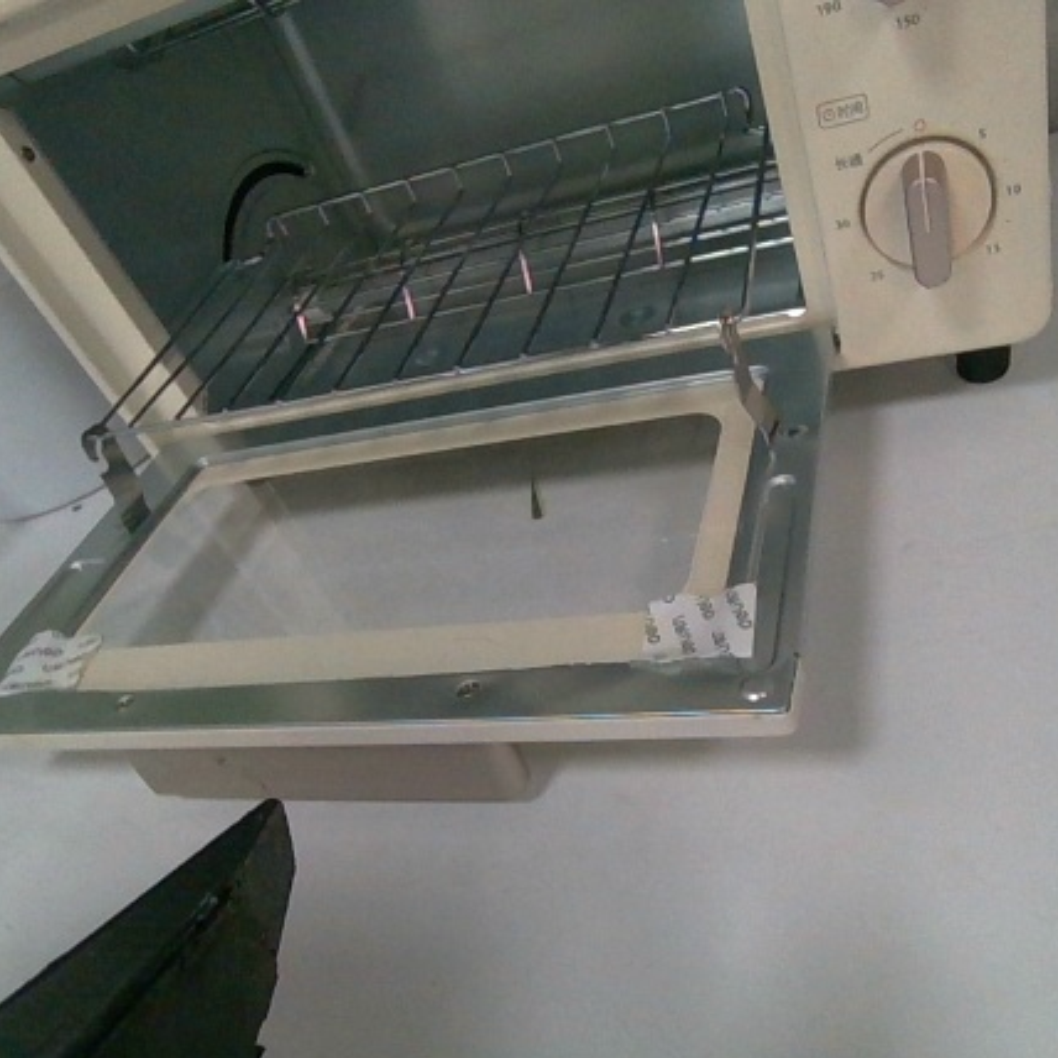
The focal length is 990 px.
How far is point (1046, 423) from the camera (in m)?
0.319
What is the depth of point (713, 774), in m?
0.260
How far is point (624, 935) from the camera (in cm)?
23.5
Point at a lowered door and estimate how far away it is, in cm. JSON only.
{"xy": [396, 681], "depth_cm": 26.4}
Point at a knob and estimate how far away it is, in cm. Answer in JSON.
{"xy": [925, 203], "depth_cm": 26.7}
